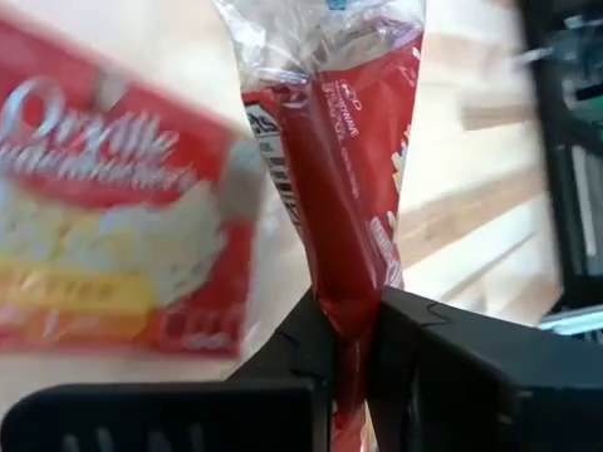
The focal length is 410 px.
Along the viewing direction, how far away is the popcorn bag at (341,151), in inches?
About 3.1 inches.
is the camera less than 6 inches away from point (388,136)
yes
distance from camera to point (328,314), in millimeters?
The depth is 79 millimeters.
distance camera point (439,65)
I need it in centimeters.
Looks like 38.0 centimeters.
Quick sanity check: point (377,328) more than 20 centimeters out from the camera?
no
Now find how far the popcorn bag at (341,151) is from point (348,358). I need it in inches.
About 1.6 inches, straight-line.
